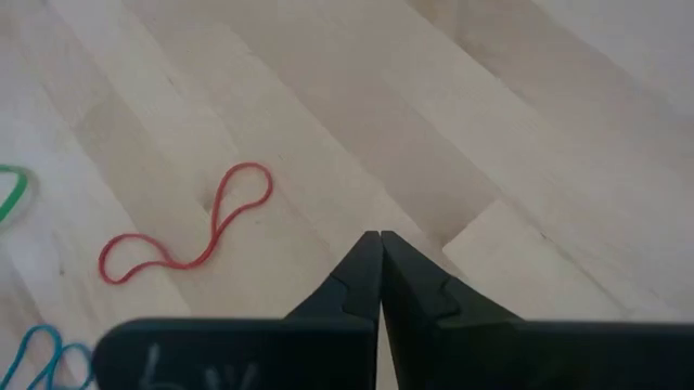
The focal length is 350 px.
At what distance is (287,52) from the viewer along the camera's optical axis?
0.239 meters

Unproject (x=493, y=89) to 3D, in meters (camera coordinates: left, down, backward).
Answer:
(-0.087, -0.061, -0.205)

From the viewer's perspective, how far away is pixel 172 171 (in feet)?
0.792

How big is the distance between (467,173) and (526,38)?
0.291ft

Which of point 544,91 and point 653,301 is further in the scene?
point 544,91

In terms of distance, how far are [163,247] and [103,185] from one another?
70 mm

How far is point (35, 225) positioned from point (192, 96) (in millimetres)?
153

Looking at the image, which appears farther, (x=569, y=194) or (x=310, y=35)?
(x=310, y=35)

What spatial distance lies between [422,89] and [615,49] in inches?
4.20

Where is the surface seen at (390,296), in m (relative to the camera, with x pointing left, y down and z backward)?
(-0.011, 0.026, -0.088)

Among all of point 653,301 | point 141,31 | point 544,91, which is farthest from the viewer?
point 141,31

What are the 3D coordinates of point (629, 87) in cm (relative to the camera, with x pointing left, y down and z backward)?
(-15.4, -5.8, -18.9)

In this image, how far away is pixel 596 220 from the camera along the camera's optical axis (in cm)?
18.2

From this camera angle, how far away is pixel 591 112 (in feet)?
0.628

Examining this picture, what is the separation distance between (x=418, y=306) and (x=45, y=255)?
297mm

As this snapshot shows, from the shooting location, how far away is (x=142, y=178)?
0.807 ft

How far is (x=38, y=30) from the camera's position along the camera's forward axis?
0.961 ft

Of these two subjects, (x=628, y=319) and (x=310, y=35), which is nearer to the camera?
(x=628, y=319)

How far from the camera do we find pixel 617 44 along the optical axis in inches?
7.65

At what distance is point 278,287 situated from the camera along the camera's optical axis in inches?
8.35

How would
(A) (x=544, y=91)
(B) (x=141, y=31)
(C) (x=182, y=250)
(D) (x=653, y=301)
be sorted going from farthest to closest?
(B) (x=141, y=31)
(C) (x=182, y=250)
(A) (x=544, y=91)
(D) (x=653, y=301)

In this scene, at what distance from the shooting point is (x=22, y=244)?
0.847 ft

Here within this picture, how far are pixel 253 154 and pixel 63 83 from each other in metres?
0.180
